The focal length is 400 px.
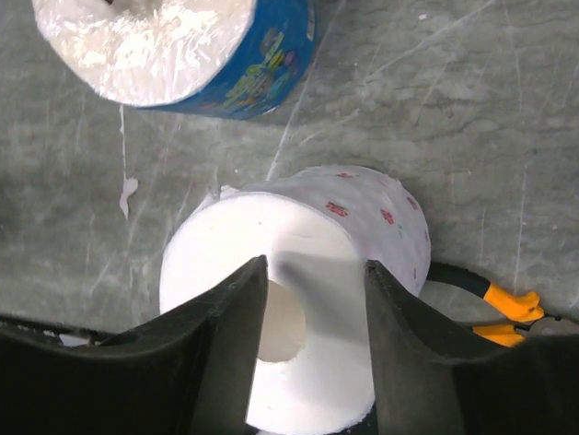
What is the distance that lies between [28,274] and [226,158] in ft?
0.72

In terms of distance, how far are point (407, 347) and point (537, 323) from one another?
0.714 feet

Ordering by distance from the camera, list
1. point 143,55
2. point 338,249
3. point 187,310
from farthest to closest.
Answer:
point 143,55 → point 338,249 → point 187,310

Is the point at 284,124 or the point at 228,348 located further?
the point at 284,124

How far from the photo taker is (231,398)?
0.347 ft

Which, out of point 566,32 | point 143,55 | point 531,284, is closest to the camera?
point 143,55

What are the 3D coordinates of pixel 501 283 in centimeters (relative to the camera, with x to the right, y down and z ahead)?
(13.9, 4.3, 24.8)

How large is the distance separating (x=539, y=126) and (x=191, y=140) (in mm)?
232

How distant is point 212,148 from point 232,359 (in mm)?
209

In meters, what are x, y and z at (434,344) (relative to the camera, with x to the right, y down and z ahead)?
(0.026, 0.023, 0.070)

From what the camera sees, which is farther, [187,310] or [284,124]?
[284,124]

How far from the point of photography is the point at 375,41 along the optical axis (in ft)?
0.80

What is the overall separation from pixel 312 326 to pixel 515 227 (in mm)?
162

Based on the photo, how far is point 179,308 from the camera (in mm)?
99

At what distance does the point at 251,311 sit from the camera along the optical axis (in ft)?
0.42

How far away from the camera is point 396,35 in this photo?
24.0cm

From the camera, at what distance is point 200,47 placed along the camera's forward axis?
0.17m

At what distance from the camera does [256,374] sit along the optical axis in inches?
6.84

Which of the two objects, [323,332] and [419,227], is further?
[419,227]

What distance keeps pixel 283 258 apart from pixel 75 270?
0.27 metres

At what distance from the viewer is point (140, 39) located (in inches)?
7.05

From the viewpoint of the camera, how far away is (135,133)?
309 mm

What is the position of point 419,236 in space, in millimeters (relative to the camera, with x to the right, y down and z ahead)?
(78, 11, 232)
